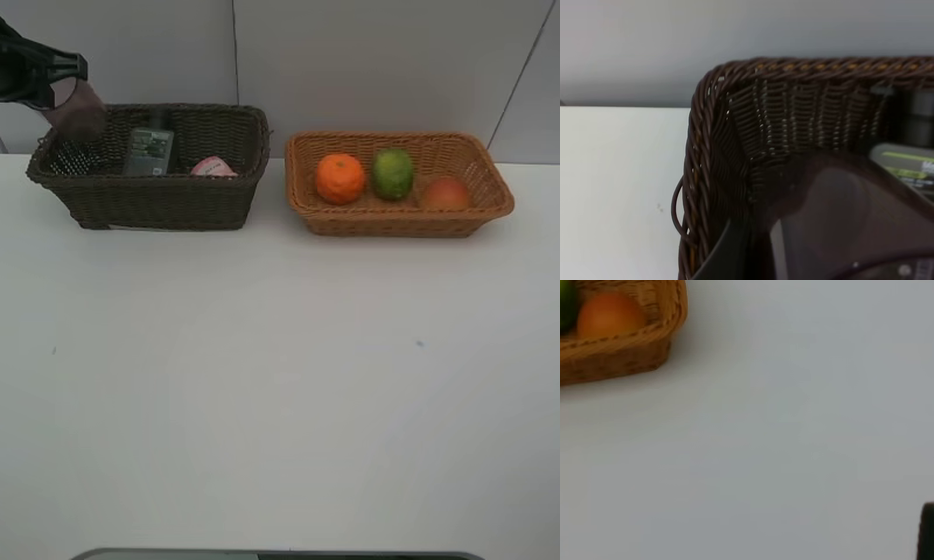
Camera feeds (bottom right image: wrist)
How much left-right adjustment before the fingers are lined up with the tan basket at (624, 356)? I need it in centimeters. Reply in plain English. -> Just about 6.1 centimeters left.
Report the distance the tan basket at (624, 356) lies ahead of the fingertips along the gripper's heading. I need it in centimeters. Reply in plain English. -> Something like 39.1 centimeters.
